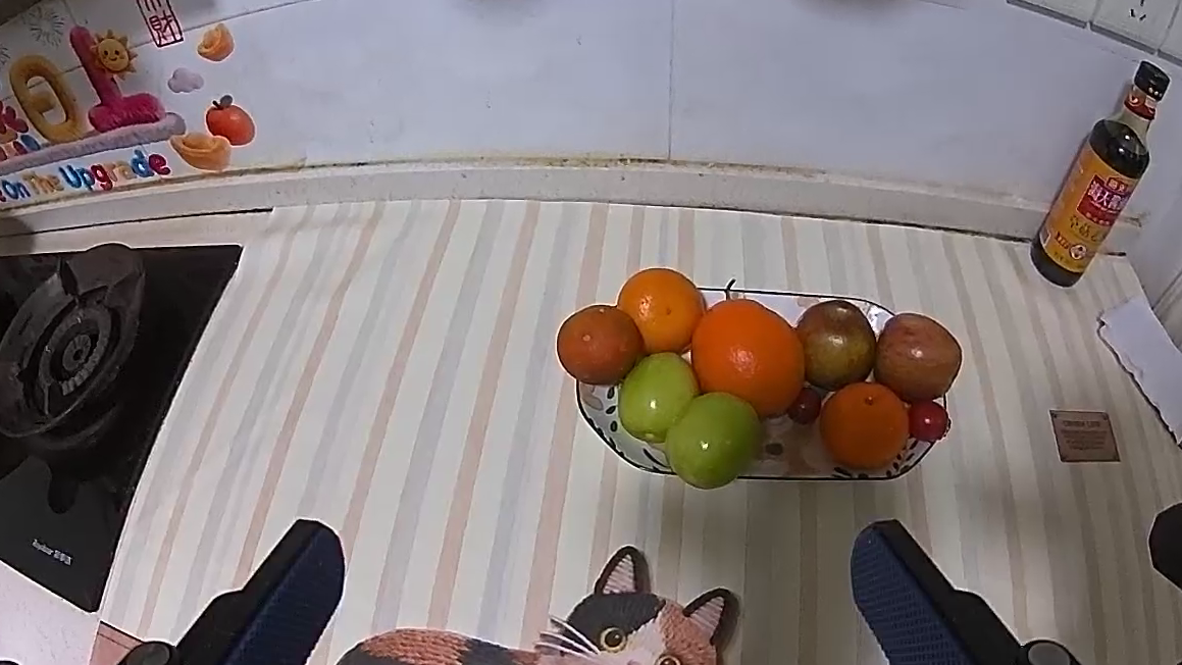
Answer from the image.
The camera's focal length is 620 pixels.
Relative to the camera, what is the 3D location of the soy sauce bottle? Give three values in inches along the axes x right, y down, z forward.
=> (17.4, -6.2, 14.8)
